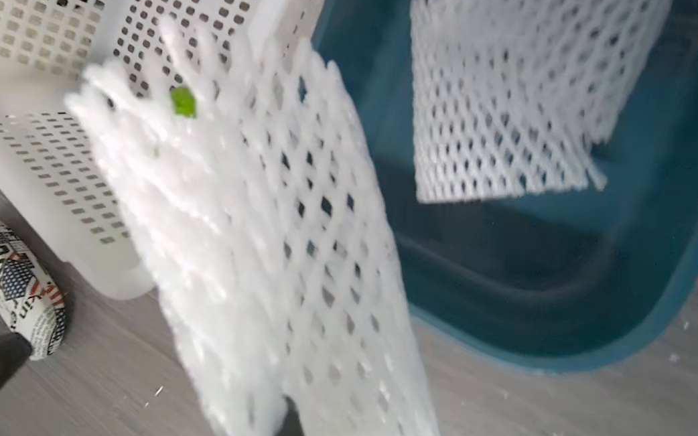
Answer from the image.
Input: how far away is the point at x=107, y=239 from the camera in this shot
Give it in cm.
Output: About 23.8 cm
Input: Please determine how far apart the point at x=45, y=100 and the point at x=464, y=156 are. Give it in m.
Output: About 0.320 m
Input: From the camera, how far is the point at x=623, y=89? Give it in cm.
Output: About 20.5 cm
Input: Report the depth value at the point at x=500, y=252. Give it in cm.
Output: About 24.8 cm
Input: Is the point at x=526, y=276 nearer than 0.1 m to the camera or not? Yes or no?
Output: No
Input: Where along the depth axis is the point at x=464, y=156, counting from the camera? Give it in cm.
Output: About 23.0 cm
